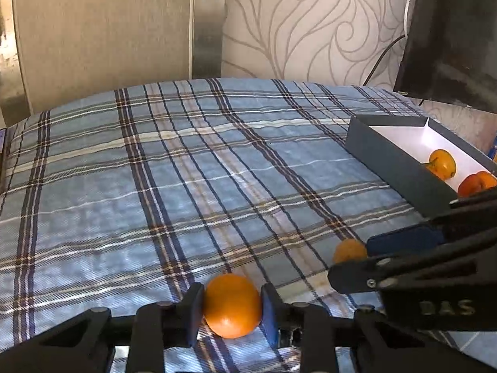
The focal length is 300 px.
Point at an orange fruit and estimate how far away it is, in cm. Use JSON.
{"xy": [232, 306], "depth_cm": 13.2}
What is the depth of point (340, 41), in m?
0.555
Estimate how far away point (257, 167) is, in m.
0.269
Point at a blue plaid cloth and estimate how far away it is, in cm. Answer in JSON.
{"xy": [134, 194], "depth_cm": 23.1}
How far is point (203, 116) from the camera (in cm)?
34.2
